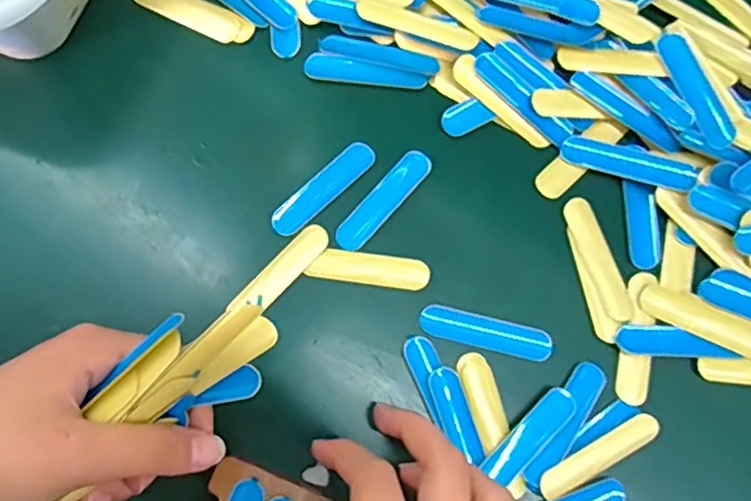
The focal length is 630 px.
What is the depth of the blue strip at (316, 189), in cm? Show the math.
Endpoints: (275, 231), (370, 147)
Physical size ≈ 6.3 cm
Apparent size = √((370 - 275)² + (231 - 147)²) = 127 px
Depth = focal length × physical size / apparent size = 630 × 6.3 / 127 = 31.3 cm
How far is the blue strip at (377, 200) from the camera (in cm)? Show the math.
Endpoints: (425, 155), (340, 248)
Physical size ≈ 6.3 cm
Apparent size = √((425 - 340)² + (248 - 155)²) = 126 px
Depth = focal length × physical size / apparent size = 630 × 6.3 / 126 = 31.5 cm
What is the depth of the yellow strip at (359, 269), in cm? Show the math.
Endpoints: (310, 264), (429, 280)
Physical size ≈ 5.9 cm
Apparent size = √((429 - 310)² + (280 - 264)²) = 120 px
Depth = focal length × physical size / apparent size = 630 × 5.9 / 120 = 31.0 cm
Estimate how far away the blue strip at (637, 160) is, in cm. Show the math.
Endpoints: (561, 145), (698, 179)
Physical size ≈ 7.0 cm
Apparent size = √((698 - 561)² + (179 - 145)²) = 141 px
Depth = focal length × physical size / apparent size = 630 × 7.0 / 141 = 31.3 cm
